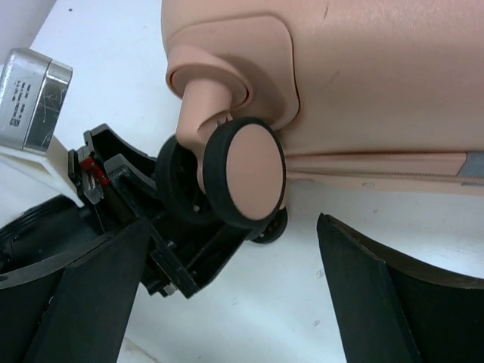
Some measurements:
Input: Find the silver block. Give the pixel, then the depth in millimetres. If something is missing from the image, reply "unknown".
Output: [30, 102], 134 millimetres
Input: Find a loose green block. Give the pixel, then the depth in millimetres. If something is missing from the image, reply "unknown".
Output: unknown
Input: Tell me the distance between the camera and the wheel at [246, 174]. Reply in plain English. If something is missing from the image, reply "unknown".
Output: The image puts the wheel at [246, 174] at a depth of 152 millimetres.
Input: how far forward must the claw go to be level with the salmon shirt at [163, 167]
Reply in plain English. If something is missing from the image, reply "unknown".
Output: unknown
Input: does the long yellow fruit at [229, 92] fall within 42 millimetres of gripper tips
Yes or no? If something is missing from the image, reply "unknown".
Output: unknown
